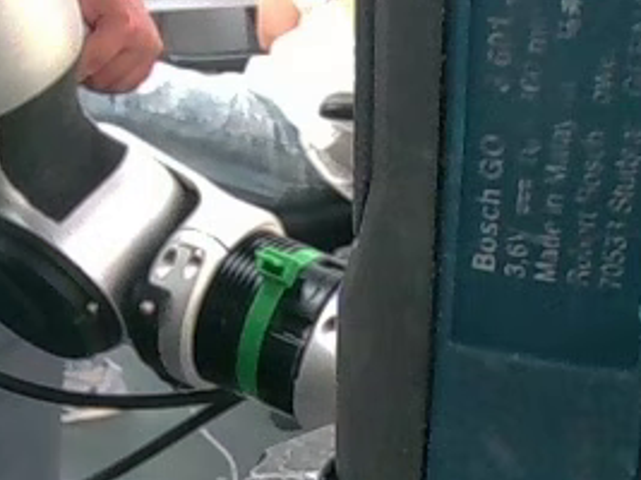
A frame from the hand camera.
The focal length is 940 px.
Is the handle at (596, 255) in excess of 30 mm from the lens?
Yes
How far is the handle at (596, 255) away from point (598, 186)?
4 mm
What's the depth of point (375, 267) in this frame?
67 mm
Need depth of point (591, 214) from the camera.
59 mm
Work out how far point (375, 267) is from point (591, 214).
16 mm
